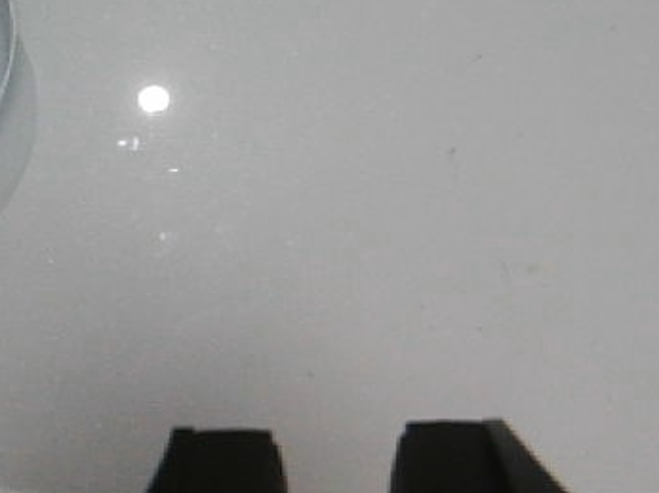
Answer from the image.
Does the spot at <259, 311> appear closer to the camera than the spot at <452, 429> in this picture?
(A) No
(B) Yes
(A) No
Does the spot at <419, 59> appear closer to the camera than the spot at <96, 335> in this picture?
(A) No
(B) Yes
(A) No
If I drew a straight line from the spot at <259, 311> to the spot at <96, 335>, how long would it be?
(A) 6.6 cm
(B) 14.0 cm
(A) 6.6 cm
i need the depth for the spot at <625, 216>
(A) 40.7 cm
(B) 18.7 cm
(A) 40.7 cm
